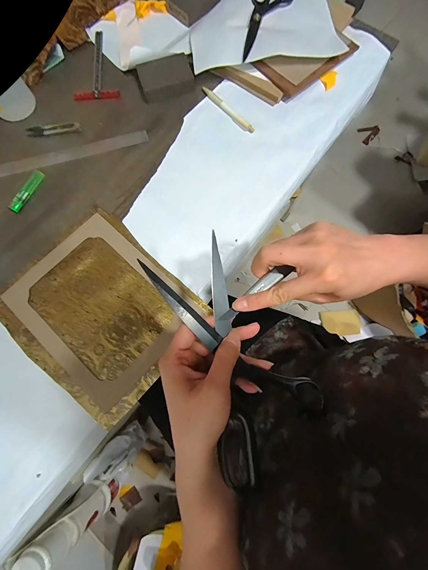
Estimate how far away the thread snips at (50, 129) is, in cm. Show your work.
Edges: (26, 132), (81, 127)
Physical span across the view ≈ 10.3 cm
Apparent span = √((81 − 26)² + (132 − 127)²) = 55 px
Focal length ≈ 260 px
Depth = focal length × physical span / apparent span = 260 × 10.3 / 55 = 48.7 cm
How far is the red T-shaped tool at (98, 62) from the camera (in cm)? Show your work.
Edges: (97, 31), (96, 100)
Physical span across the view ≈ 13.7 cm
Apparent span = √((97 − 96)² + (100 − 31)²) = 69 px
Depth = focal length × physical span / apparent span = 260 × 13.7 / 69 = 51.6 cm
